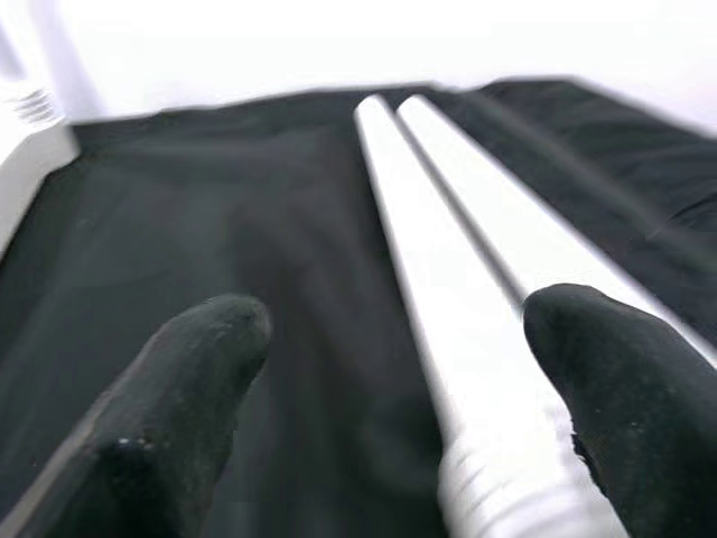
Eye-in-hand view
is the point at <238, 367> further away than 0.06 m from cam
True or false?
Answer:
True
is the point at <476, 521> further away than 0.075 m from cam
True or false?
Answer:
True
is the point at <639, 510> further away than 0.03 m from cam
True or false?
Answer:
True
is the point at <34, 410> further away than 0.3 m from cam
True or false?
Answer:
False
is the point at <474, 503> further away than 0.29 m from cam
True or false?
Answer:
False
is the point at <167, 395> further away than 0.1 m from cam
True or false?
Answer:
False
